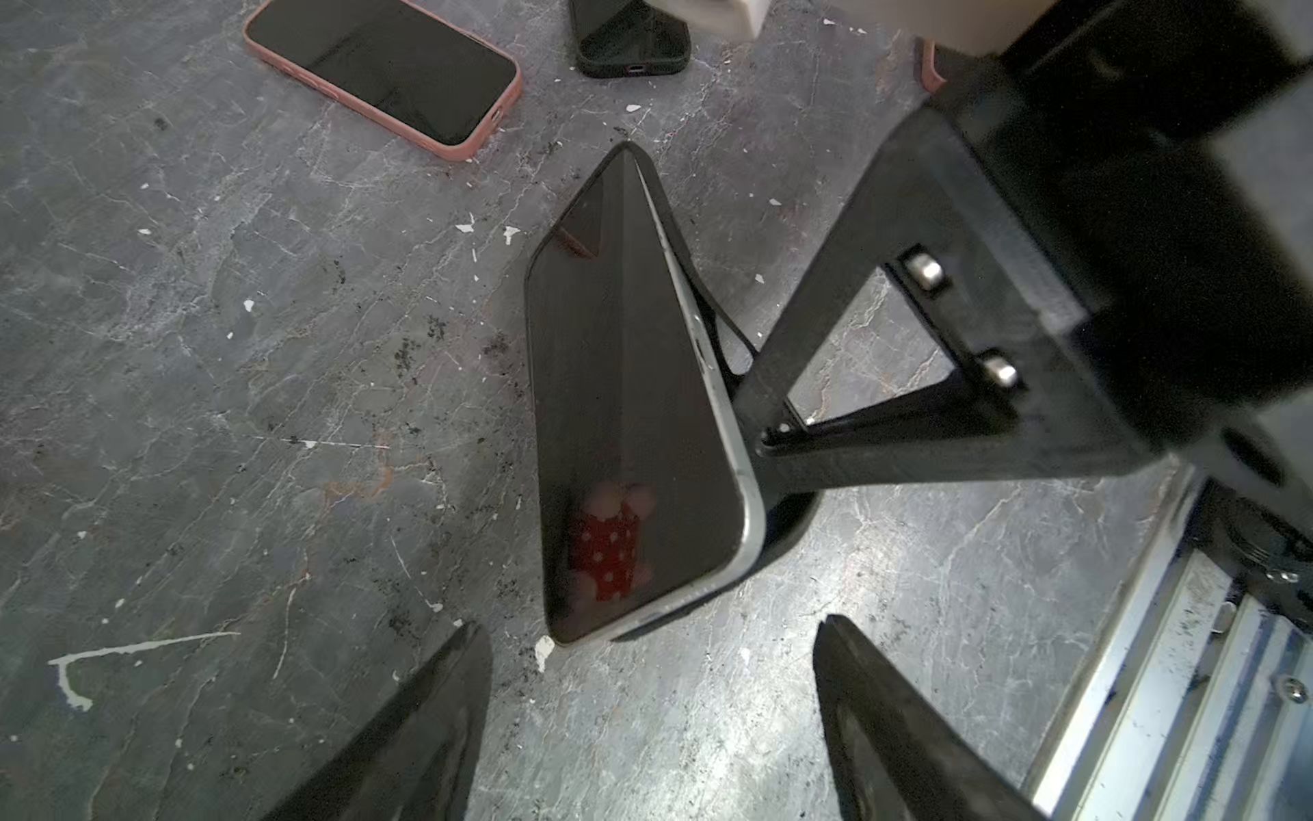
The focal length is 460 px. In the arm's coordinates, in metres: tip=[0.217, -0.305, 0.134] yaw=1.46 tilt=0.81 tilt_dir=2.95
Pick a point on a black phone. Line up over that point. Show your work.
Black phone: at (631, 41)
Where the gripper would land: (648, 637)
Error right in the image ~ -0.005 m
Error up in the image ~ 0.313 m
Image right, in the arm's axes = (cos(yaw), sin(yaw)) = (cos(1.46), sin(1.46)) = (0.111, 0.994)
Image up, in the arm's axes = (-sin(yaw), cos(yaw)) = (-0.994, 0.111)
Move = error right * image right + error up * image up = -0.005 * (0.111, 0.994) + 0.313 * (-0.994, 0.111) = (-0.312, 0.030) m
Goal = tip + move = (0.217, -0.305) + (-0.312, 0.030) = (-0.095, -0.275) m
Length of the move = sqrt((-0.312)**2 + 0.030**2) = 0.313 m
Already lined up (within 0.02 m)? 0.313 >= 0.02, so no
